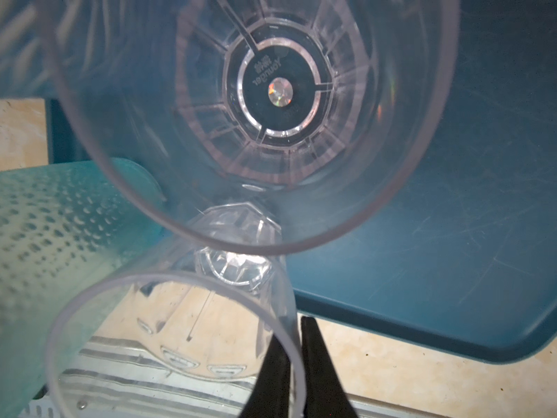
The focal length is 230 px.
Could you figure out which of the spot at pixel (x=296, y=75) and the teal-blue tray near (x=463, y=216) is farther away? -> teal-blue tray near (x=463, y=216)
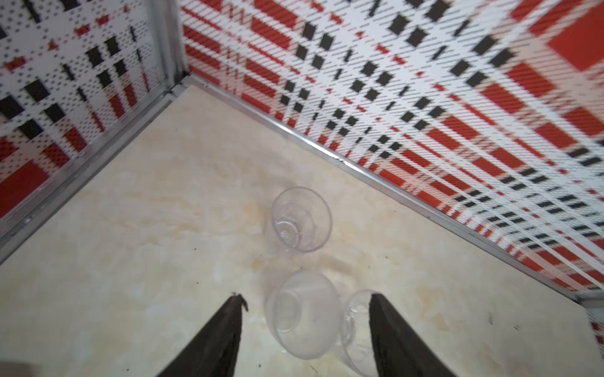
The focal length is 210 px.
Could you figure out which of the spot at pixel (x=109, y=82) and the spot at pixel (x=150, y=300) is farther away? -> spot at pixel (x=109, y=82)
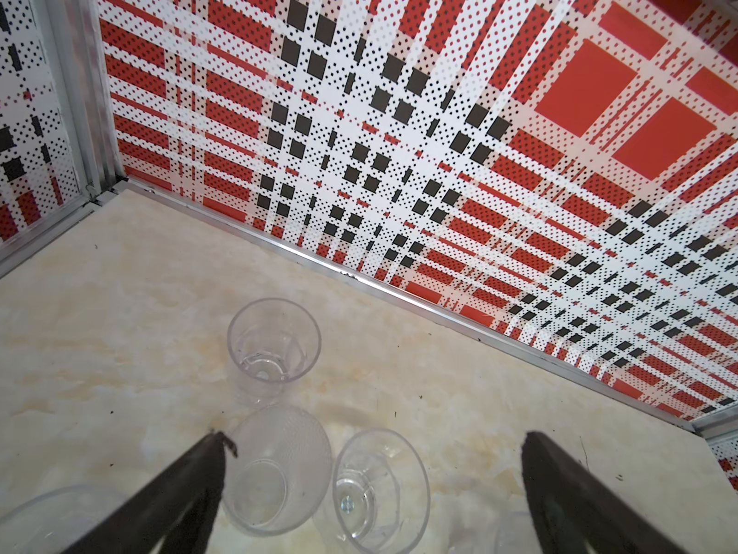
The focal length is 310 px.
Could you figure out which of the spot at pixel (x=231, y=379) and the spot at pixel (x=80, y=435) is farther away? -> spot at pixel (x=231, y=379)
